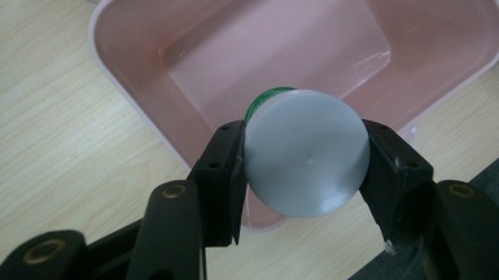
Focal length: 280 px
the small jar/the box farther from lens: the box
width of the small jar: 3.9 cm
